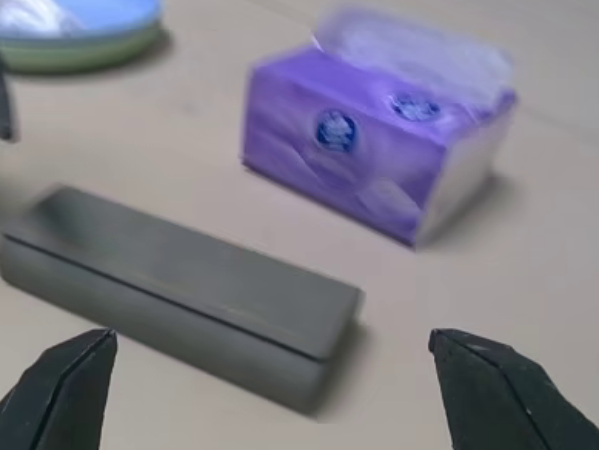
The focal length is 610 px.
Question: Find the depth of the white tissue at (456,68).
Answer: Somewhere near 316 millimeters.

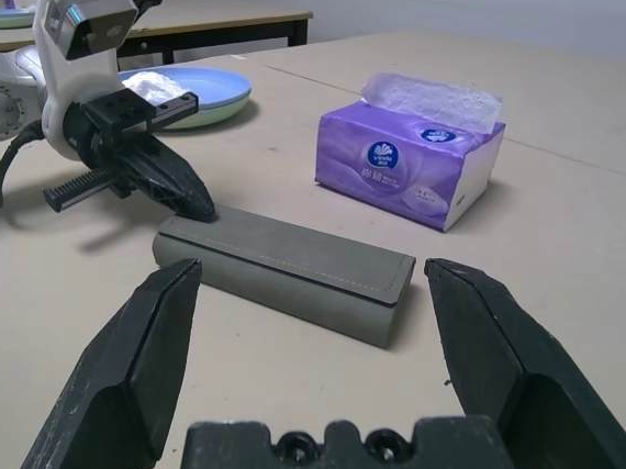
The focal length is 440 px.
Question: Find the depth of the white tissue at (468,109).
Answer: Somewhere near 323 millimeters.

